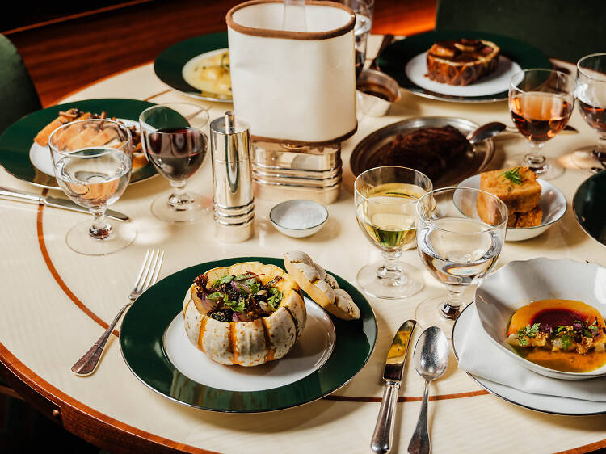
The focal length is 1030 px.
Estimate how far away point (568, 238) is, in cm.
126.4
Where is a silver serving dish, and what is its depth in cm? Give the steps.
Position in the image: (410, 124)
Edges: (357, 145), (493, 152)
Span in pixels = √((493 − 357)² + (152 − 145)²) = 136 px
Physical span ≈ 18.9 cm
Depth = focal length × physical span ÷ span in pixels = 1030 × 18.9 ÷ 136 = 143.1 cm
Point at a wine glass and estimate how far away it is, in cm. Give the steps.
Position in the image: (456, 245)
Edges: (437, 325), (471, 189)
Span in pixels = √((471 − 437)² + (325 − 189)²) = 140 px
Physical span ≈ 15.0 cm
Depth = focal length × physical span ÷ span in pixels = 1030 × 15.0 ÷ 140 = 110.4 cm
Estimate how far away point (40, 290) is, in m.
1.18
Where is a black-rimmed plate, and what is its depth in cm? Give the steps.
Position in the image: (221, 400)
Edges: (119, 339), (364, 361)
Span in pixels = √((364 − 119)² + (361 − 339)²) = 246 px
Physical span ≈ 25.2 cm
Depth = focal length × physical span ÷ span in pixels = 1030 × 25.2 ÷ 246 = 105.5 cm
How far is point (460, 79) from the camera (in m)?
1.59
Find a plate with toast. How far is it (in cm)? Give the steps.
Position in the image: (459, 64)
Edges: (378, 64), (549, 64)
Span in pixels = 549 − 378 = 171 px
Physical span ≈ 27.2 cm
Depth = focal length × physical span ÷ span in pixels = 1030 × 27.2 ÷ 171 = 163.8 cm
